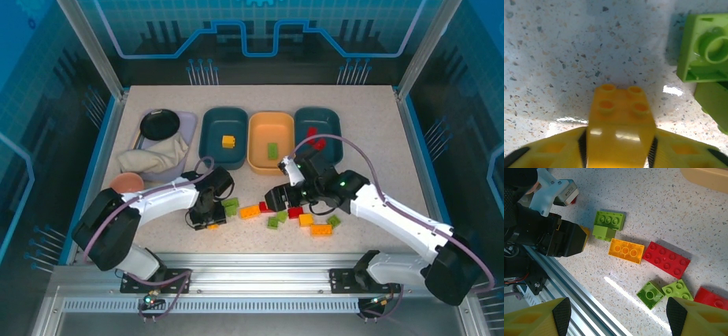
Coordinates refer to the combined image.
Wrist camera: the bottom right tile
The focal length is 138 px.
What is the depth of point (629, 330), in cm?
24.4
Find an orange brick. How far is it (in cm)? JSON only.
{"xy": [626, 250], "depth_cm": 23.6}
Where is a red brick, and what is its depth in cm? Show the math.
Position in the image: (667, 259)
Endpoints: (646, 248), (685, 270)
Size in pixels = sqrt((685 - 646)**2 + (270 - 248)**2) = 45 px
Actual size ~ 6.3 cm
Depth = focal length * actual size / size in pixels = 138 * 6.3 / 45 = 19.3 cm
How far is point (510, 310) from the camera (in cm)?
44.8
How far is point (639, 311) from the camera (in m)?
0.237
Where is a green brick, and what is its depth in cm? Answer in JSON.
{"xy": [609, 220], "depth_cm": 27.3}
